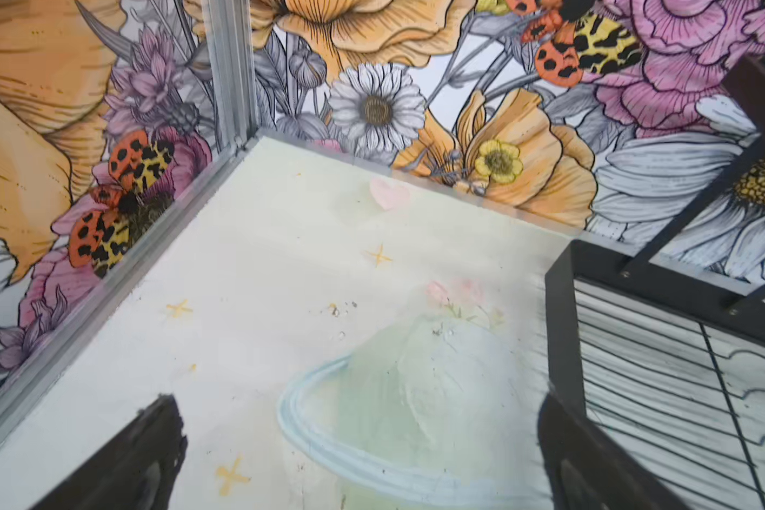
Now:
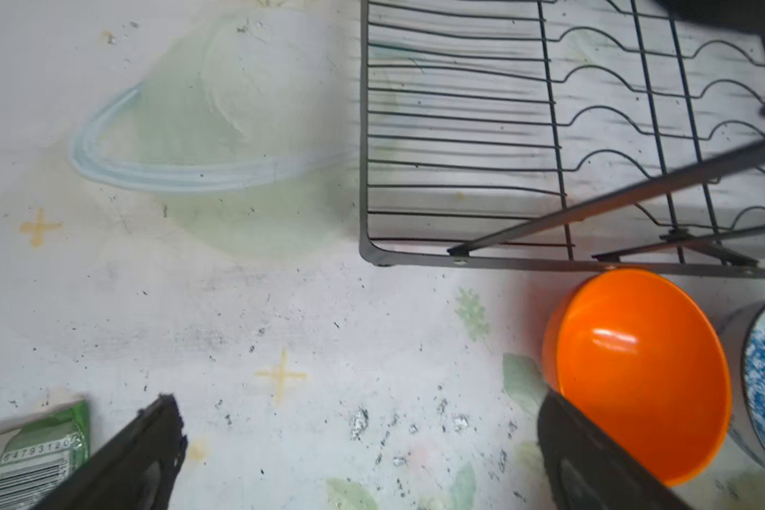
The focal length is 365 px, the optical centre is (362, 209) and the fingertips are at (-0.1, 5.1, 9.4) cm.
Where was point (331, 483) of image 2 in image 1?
out of view
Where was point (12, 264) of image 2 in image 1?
[196, 508]
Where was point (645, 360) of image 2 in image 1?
out of view
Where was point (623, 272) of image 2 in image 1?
out of view
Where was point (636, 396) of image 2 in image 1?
out of view
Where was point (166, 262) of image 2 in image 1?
out of view
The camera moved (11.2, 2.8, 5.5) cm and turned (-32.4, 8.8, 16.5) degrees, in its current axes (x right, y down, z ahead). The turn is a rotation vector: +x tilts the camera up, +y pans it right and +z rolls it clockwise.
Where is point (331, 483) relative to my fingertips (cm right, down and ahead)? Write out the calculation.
In image 1: out of view, so can't triangulate
Estimated depth: about 23.2 cm
Right of the camera: about -1.9 cm
Down from the camera: about 16.3 cm
Offset = (right, down, depth) - fingertips = (-1.9, 16.3, 23.2) - (-0.1, 5.1, 9.4) = (-1.8, 11.2, 13.8) cm
Would closing now pinch that exact spot? no
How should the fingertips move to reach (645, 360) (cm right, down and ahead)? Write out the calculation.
In image 1: out of view, so can't triangulate
Estimated depth: about 25.4 cm
Right of the camera: about 19.8 cm
Down from the camera: about 9.9 cm
Offset = (right, down, depth) - fingertips = (19.8, 9.9, 25.4) - (-0.1, 5.1, 9.4) = (19.9, 4.8, 16.0) cm
Would closing now pinch that exact spot? no
